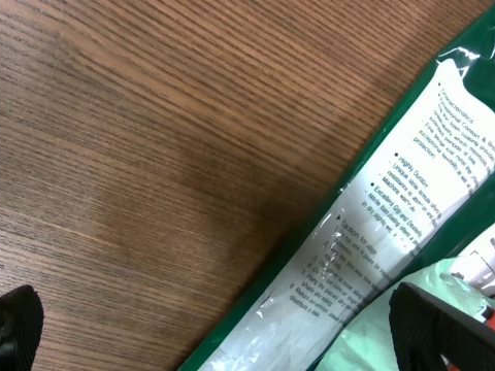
The approach depth from the fingertips to the green packet near (446, 168) is about 56 millimeters.
Measured sideways from the fingers, the position of the green packet near (446, 168) is 95 millimeters right.
In the tool frame, the green packet near (446, 168)'s up/down displacement from the approach line is 19 millimeters up.
